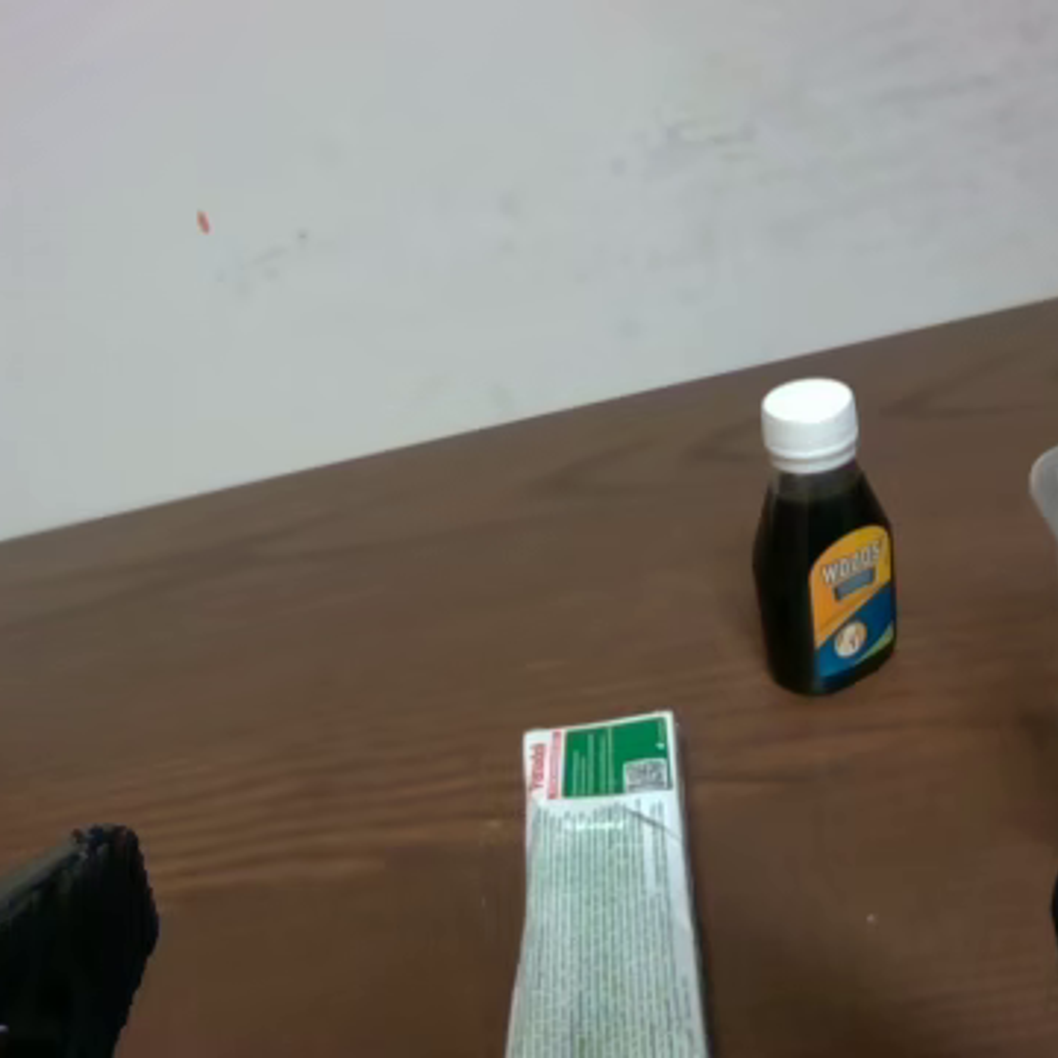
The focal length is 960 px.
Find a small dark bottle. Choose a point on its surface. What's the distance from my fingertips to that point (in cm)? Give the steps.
Where the fingertips would meet: at (570, 869), depth ≈ 9.5 cm
Small dark bottle: at (824, 530), depth ≈ 31.6 cm
Ahead = object depth - fingertip depth = 31.6 - 9.5 = 22.1 cm
Right of the fingertips ≈ 8.2 cm
Down from the fingertips ≈ -3.4 cm
Total distance = √(ahead² + right² + down²) = √(22.1² + 8.2² + (-3.4)²) = 23.8 cm
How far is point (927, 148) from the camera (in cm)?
55.0
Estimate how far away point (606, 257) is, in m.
0.574
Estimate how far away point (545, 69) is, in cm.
52.1
